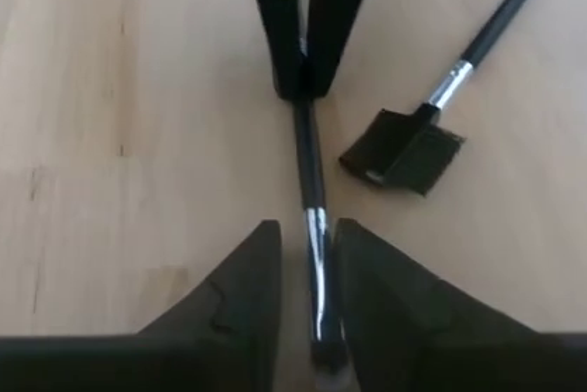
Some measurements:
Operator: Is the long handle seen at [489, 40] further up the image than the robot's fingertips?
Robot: Yes.
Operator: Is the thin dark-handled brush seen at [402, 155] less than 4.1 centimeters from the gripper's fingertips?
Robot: yes
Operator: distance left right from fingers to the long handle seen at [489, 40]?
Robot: It comes to 4.8 centimeters to the right.
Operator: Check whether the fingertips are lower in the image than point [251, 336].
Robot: No.
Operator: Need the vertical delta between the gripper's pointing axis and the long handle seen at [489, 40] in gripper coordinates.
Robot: 4.4 centimeters up.
